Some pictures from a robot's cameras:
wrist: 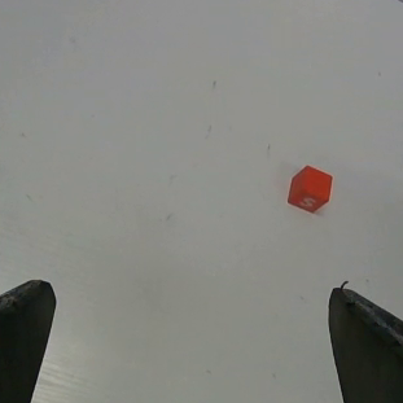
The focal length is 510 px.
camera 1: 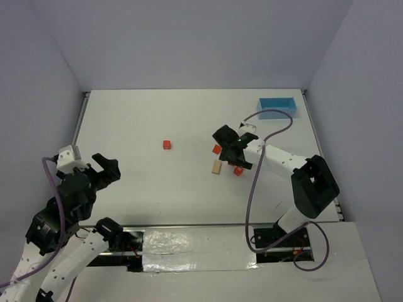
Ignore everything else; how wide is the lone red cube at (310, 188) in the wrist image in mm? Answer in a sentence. The real width of the lone red cube at (310, 188) in the wrist image is roughly 38 mm.
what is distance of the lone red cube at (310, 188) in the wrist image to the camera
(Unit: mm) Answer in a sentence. The camera is separated from the lone red cube at (310, 188) in the wrist image by 471 mm.
